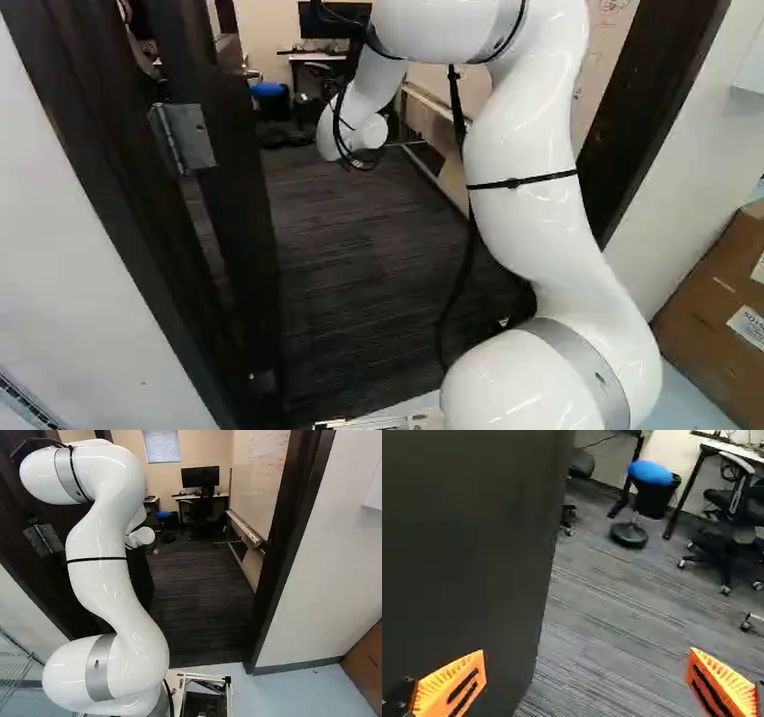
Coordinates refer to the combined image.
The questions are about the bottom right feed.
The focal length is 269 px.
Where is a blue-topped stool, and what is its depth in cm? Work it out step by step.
Location: (651, 473)
Opposite edges: (620, 543), (659, 464)
Size in pixels = √((659 − 620)² + (543 − 464)²) = 88 px
True size ≈ 61.2 cm
Depth = focal length × true size ÷ size in pixels = 269 × 61.2 ÷ 88 = 187.1 cm
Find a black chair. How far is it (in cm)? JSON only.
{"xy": [756, 497], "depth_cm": 164.7}
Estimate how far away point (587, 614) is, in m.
1.492
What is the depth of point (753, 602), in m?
1.911
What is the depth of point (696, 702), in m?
1.196
